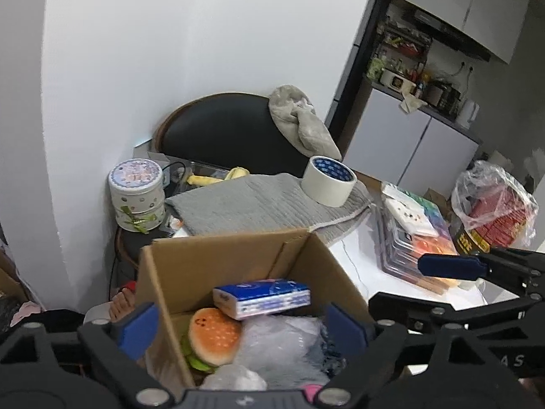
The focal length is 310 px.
To pick up the tape roll, how wide is it across?
1) 84 mm
2) 145 mm
1)
Is the grey cloth nearer the camera than the cardboard box, or is it the reverse?
1) the cardboard box
2) the grey cloth
1)
The blue tissue pack length?
1) 84 mm
2) 176 mm
1)
How far should the jaws open to grab the burger toy?
1) 9 mm
2) 43 mm
3) 20 mm
4) 4 mm
2)
Which is nearest the camera out of the tape roll and the burger toy?
1) the tape roll
2) the burger toy
2)
I'd like the distance from the camera to the blue tissue pack.
1) 246 mm
2) 475 mm
3) 128 mm
4) 66 mm
1)
